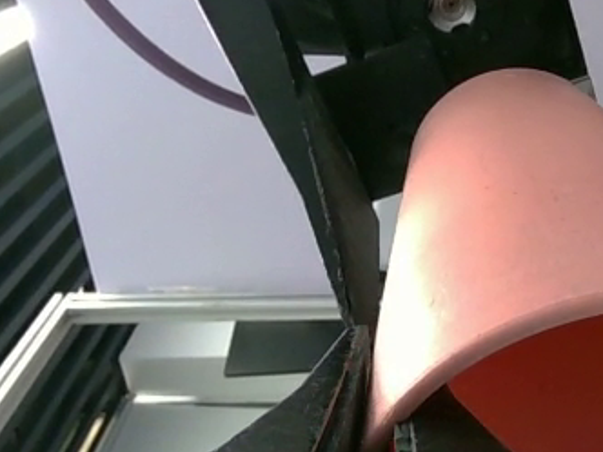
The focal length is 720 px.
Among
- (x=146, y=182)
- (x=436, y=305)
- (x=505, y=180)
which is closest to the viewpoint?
(x=436, y=305)

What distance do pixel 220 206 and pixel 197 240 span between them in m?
0.066

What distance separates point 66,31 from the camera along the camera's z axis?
2.848ft

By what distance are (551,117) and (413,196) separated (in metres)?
0.036

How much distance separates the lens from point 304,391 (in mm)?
103

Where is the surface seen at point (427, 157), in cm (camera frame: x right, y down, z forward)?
(3.1, -1.7, 17.4)

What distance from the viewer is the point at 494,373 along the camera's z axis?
0.166m

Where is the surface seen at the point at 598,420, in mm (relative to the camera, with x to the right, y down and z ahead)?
(68, 45, 155)

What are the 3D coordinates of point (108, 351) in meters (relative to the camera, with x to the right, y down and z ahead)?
(-0.973, 0.643, 3.803)

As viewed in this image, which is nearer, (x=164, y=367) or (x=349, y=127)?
(x=349, y=127)

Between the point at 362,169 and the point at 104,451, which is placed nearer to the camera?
the point at 362,169

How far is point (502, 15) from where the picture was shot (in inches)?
9.11

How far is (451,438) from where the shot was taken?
0.270 feet

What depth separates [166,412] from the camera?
3700 mm

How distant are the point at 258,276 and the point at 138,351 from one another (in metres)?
2.958

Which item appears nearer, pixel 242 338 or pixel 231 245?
pixel 231 245

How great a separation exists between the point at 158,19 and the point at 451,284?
0.794 metres

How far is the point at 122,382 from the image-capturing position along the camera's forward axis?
12.615 feet

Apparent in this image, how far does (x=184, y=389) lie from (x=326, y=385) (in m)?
3.769

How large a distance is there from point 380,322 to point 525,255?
0.033 m

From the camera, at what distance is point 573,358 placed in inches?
6.55

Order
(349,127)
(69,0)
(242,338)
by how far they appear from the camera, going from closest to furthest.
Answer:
(349,127) < (69,0) < (242,338)

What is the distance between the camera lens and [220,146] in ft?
2.977
